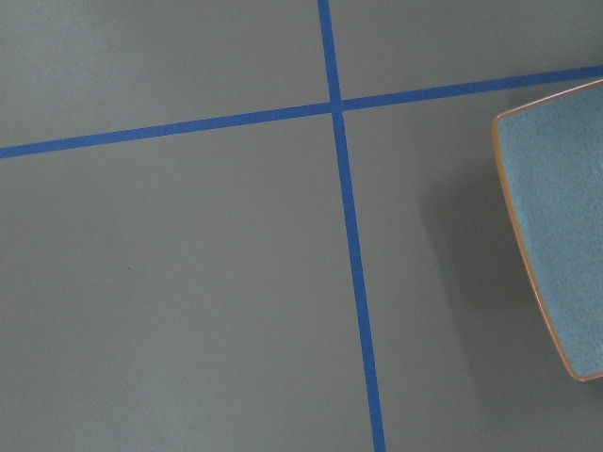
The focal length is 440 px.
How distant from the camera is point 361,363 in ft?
1.288

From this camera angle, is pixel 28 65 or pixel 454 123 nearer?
pixel 454 123

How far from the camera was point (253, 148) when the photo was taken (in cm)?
40.5

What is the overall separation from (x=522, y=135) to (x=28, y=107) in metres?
0.441

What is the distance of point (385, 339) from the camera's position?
0.392 m

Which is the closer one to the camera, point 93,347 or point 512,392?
point 512,392

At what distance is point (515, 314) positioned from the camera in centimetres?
38.5

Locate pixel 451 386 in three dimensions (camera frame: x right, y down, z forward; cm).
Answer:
(13.3, 14.1, 38.7)

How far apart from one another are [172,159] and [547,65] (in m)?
0.351

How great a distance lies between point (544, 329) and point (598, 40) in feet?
0.861

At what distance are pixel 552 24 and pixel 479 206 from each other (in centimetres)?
17.8

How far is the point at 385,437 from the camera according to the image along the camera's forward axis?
38.9cm

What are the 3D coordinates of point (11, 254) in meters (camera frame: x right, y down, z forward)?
(-0.277, 0.026, 0.416)

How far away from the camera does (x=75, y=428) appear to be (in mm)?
407

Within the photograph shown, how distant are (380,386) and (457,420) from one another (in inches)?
2.88

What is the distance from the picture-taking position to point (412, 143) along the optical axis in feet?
1.298

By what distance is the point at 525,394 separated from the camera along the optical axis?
15.07 inches

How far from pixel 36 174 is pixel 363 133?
12.29 inches

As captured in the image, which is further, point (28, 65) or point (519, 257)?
point (28, 65)

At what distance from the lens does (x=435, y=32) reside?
1.304 feet

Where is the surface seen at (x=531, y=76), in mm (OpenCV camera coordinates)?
(206, -135, 391)
